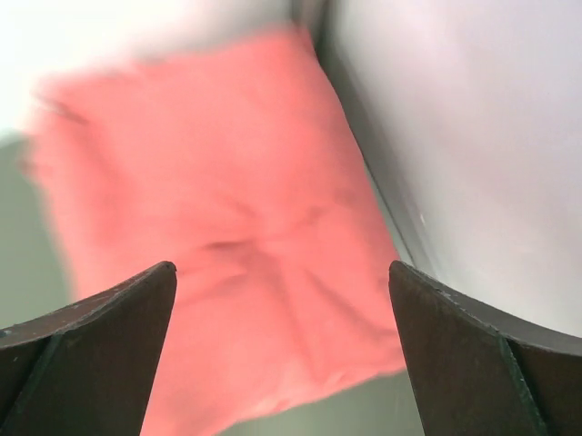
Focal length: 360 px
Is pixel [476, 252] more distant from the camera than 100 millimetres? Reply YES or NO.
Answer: YES
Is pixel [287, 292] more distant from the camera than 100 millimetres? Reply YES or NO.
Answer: YES
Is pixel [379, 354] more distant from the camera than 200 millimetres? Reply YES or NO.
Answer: YES
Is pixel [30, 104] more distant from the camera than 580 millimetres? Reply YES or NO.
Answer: NO
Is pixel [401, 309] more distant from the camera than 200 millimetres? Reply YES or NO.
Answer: NO
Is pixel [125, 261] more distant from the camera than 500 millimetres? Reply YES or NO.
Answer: NO
